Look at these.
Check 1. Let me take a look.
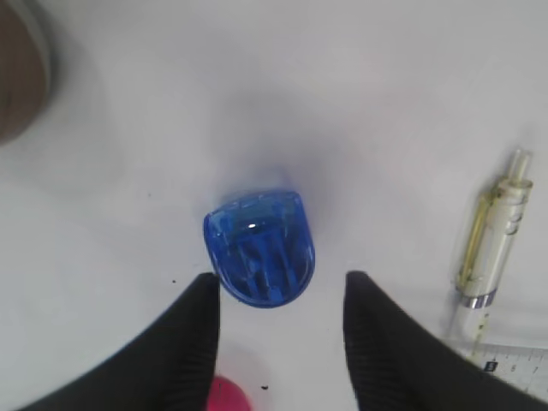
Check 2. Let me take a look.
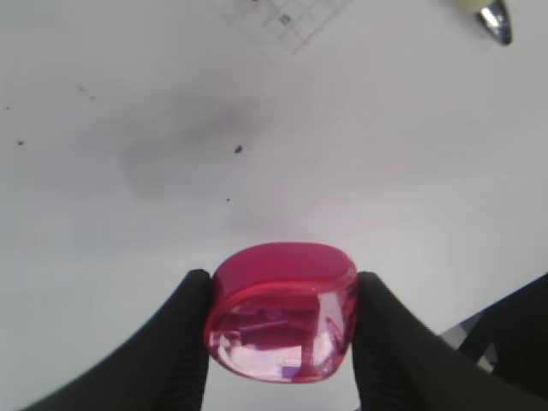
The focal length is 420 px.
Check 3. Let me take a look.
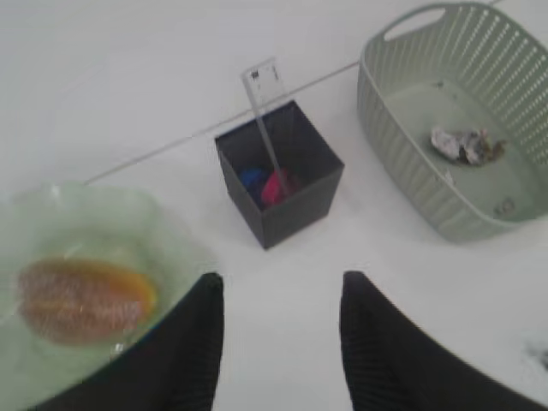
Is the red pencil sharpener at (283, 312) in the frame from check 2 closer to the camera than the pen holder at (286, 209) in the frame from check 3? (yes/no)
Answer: yes
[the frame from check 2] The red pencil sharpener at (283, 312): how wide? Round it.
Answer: 4cm
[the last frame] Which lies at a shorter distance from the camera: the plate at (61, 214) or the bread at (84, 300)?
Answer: the bread
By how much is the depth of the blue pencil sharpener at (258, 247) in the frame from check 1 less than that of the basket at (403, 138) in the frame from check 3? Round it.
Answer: 19cm
